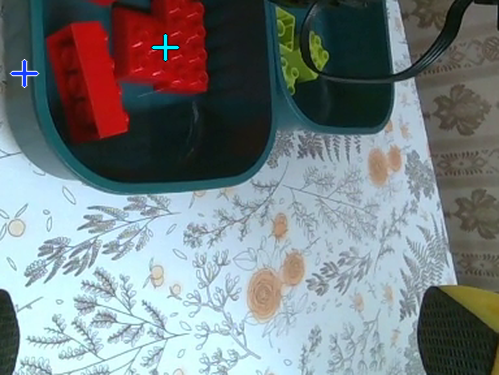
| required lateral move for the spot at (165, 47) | Left |
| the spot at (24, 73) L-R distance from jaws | Left: 8.8 cm |
